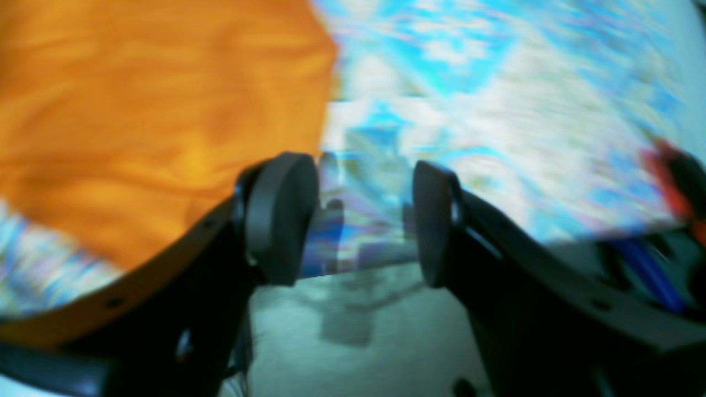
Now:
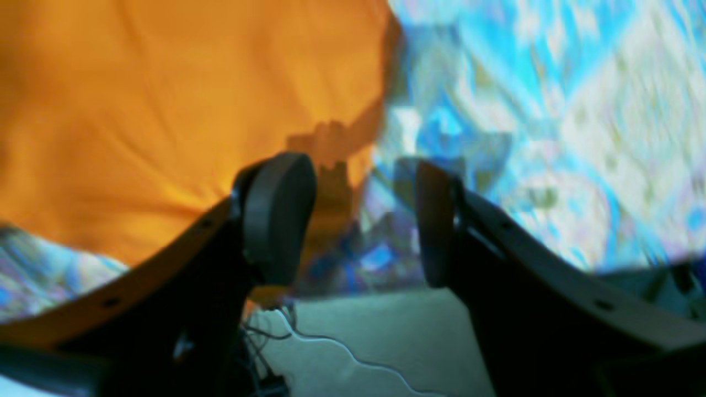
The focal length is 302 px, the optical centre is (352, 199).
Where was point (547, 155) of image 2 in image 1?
[466, 143]
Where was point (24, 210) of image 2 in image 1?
out of view
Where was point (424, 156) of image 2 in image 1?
[366, 142]
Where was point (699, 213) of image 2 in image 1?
[599, 191]
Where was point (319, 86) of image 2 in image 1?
[277, 85]
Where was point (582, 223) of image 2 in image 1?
[507, 200]
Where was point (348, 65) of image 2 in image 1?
[301, 70]
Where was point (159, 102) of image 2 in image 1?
[136, 94]
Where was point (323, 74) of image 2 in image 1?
[280, 76]
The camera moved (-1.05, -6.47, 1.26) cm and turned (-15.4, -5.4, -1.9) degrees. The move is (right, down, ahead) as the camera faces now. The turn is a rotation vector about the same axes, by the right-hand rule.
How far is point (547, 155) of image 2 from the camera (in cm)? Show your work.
In image 1: (466, 143)
Lens distortion: small
With the camera's turn undone = (466, 143) rotated by (15.4, 5.4, 1.9) degrees = (516, 53)
Shift in y = 53 - 155 = -102 px
Pixels from centre = 53 - 199 = -146 px
Depth = (focal length * move down - pixels from centre * move ahead) / shift = (302 * (-6.47) - (-146) * 1.26) / (-102) = (-1953.94 - (-183.96)) / (-102) = -1769.98 / (-102) = 17.4 cm
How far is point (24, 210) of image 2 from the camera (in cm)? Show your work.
In image 1: out of view, so can't triangulate
Depth ≈ 16.5 cm
